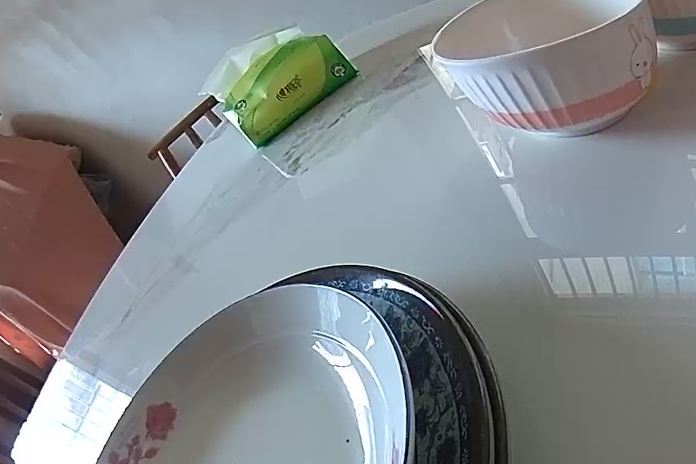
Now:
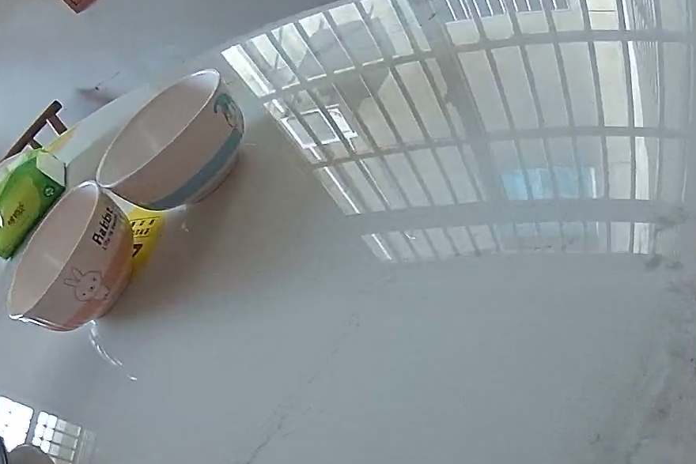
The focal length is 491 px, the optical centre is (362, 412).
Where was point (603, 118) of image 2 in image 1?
out of view
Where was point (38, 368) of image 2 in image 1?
[434, 206]
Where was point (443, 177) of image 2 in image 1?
out of view
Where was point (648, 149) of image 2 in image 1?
out of view
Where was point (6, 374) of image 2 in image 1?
[321, 234]
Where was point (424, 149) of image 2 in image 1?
out of view
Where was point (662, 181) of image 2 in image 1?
out of view
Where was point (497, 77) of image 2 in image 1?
out of view
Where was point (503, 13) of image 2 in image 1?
out of view
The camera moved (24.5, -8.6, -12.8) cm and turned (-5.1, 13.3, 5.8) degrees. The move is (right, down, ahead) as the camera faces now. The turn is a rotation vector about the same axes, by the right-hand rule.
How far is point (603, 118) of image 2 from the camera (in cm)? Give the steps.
In image 1: out of view, so can't triangulate
Depth by eye ≈ 19.6 cm
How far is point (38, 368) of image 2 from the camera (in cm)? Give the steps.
In image 1: (434, 206)
Lens distortion: too large to triangulate
Depth by eye ≈ 34.6 cm
